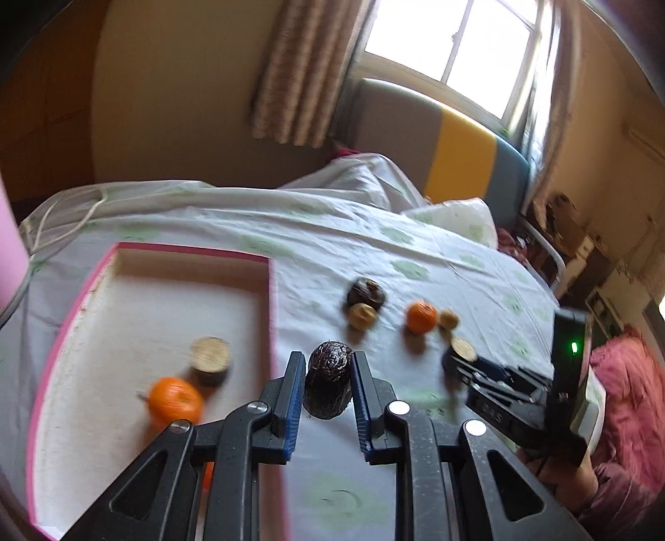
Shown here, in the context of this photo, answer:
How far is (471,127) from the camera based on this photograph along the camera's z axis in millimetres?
898

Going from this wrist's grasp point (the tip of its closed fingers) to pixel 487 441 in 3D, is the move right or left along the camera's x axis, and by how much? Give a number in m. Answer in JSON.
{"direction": "right", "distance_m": 0.048}

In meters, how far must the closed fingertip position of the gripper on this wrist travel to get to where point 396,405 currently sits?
0.057

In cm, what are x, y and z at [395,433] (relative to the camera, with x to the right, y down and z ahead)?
(2.2, 4.6, 7.1)

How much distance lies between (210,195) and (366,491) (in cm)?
42.1

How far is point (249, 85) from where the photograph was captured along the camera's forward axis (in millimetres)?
842

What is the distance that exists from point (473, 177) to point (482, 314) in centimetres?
103.4

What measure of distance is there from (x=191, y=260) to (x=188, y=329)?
7.9 centimetres

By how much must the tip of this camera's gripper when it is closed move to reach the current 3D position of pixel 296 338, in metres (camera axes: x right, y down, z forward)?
(-0.029, 0.010, 0.105)

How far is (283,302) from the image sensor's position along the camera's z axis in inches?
10.40

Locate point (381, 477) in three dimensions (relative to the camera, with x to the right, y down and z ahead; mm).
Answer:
(42, 143, 154)

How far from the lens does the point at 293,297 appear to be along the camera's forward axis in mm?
273

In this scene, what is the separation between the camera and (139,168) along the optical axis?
1022mm

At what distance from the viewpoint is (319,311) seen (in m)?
0.268

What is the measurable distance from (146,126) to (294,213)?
4.118 feet

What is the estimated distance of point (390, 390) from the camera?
0.294 feet

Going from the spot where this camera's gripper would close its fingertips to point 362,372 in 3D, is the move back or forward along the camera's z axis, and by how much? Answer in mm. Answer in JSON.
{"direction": "back", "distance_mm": 29}

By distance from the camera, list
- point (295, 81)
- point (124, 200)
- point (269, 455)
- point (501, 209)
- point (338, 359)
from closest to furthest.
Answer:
1. point (269, 455)
2. point (338, 359)
3. point (124, 200)
4. point (295, 81)
5. point (501, 209)

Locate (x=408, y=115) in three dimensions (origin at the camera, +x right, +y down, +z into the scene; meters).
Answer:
(0.343, -0.737, 0.849)

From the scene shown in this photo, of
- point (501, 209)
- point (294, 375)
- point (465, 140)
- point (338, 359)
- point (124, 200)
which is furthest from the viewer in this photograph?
point (501, 209)

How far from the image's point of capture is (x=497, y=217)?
117.8 centimetres

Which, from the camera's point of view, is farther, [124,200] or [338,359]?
[124,200]

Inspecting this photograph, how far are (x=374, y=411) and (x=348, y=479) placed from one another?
0.399 feet

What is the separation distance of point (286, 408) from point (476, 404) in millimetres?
168

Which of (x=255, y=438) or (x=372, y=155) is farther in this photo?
(x=372, y=155)

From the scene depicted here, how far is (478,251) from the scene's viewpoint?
509 millimetres

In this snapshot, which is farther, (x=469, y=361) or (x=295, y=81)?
(x=295, y=81)
